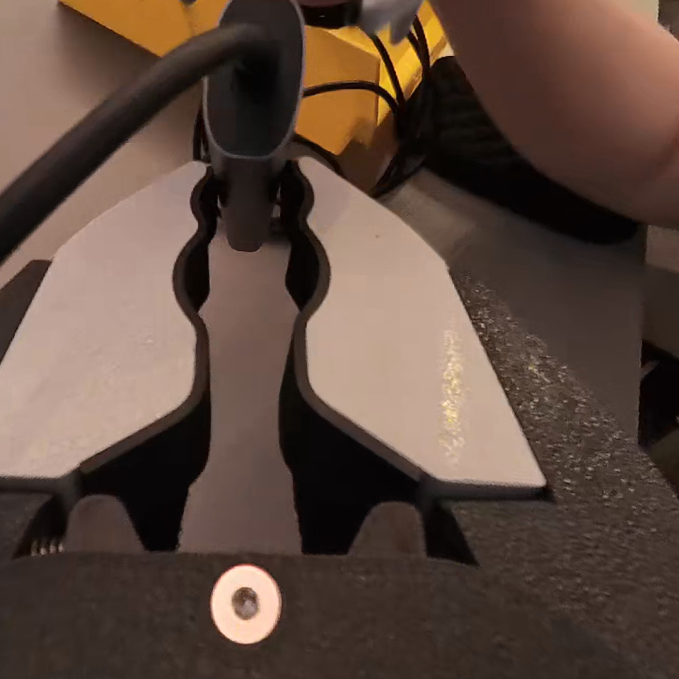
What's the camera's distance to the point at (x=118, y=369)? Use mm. Approximately 75 mm.
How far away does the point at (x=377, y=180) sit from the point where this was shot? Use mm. Approximately 389 mm.
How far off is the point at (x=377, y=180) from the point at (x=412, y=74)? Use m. Approximately 0.079 m.
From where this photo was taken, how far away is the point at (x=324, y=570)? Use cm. Approximately 5.9 cm.
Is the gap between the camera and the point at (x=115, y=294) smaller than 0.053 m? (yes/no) No.
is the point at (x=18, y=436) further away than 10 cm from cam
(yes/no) No.
